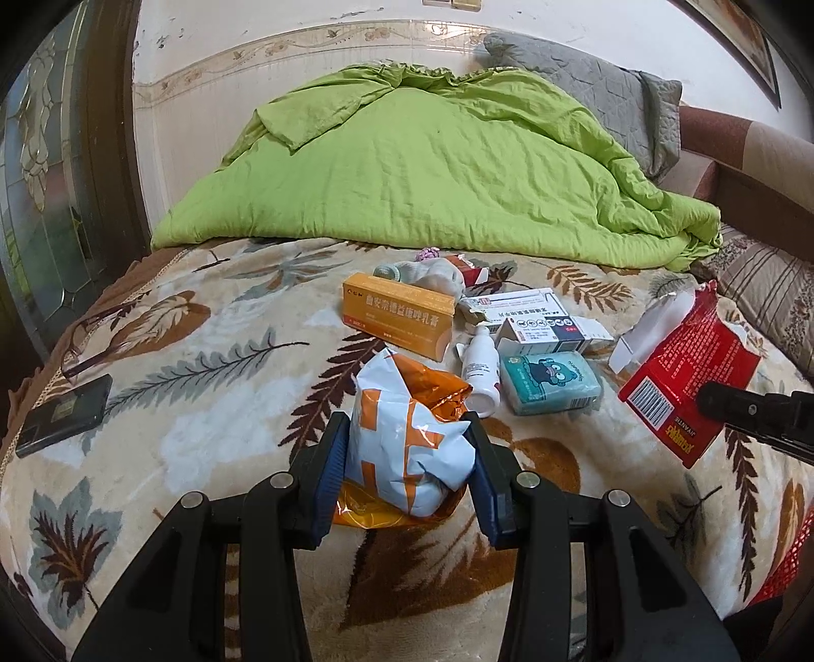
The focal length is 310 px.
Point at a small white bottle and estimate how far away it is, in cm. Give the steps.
Location: (482, 372)
Edge pixels: (461, 370), (498, 369)
Apparent size = √((498 - 461)² + (370 - 369)²) = 37 px
Real size ≈ 2.8 cm
Depth = focal length × real size / apparent size = 310 × 2.8 / 37 = 23.5 cm
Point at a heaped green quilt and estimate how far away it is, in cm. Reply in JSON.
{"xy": [432, 168], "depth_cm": 50.6}
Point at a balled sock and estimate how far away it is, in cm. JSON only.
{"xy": [432, 273], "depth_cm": 27.3}
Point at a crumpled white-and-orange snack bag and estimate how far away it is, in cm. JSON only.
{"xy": [408, 432], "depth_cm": 8.8}
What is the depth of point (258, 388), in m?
0.227
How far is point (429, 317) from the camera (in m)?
0.258
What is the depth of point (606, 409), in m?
0.218
